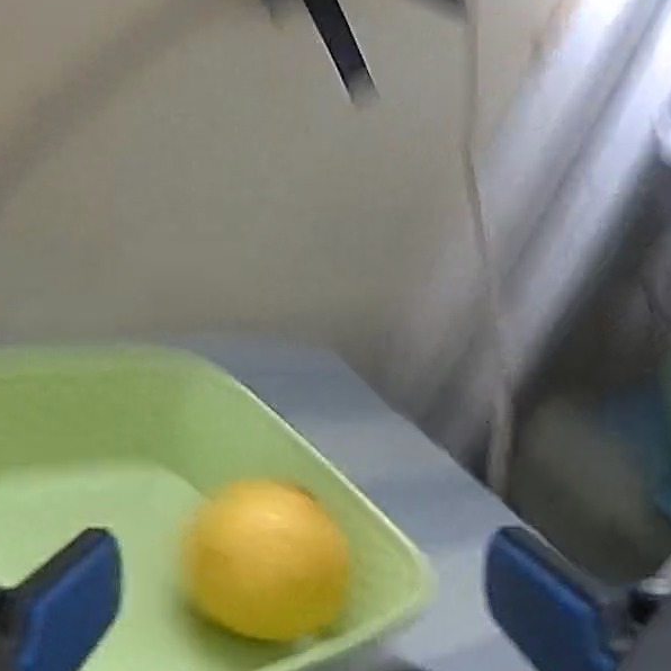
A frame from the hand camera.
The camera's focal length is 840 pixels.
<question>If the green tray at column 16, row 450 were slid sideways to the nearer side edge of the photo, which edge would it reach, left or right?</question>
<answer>left</answer>
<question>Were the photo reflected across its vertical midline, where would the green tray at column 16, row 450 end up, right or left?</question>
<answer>right</answer>
